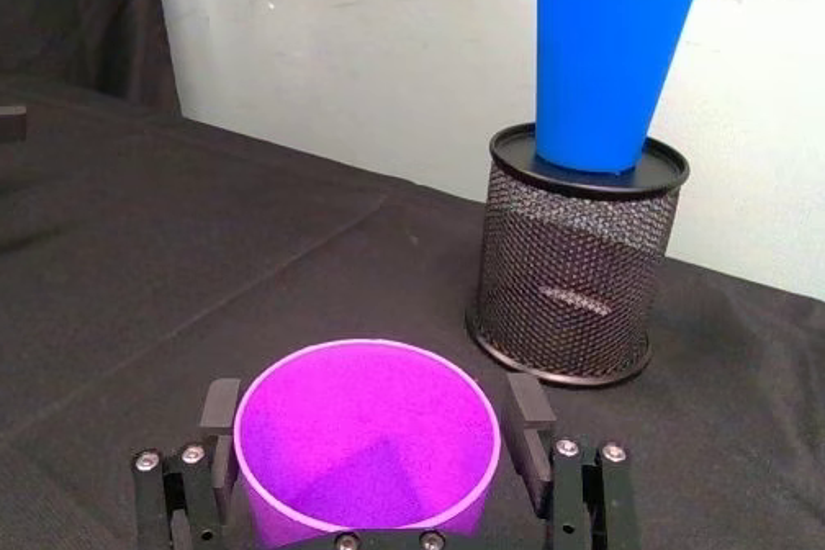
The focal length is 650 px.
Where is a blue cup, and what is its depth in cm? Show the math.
Location: (609, 17)
Edge pixels: (537, 65), (666, 70)
Size in the image = sqrt((666 - 537)^2 + (70 - 65)^2) = 129 px
Real size: about 5.0 cm
Distance from the camera = focal length * real size / size in the image = 650 * 5.0 / 129 = 25.2 cm
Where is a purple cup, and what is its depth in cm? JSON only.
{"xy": [362, 434], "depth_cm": 16.8}
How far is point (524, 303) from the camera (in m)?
0.288
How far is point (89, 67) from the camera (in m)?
0.890
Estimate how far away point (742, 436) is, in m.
0.261
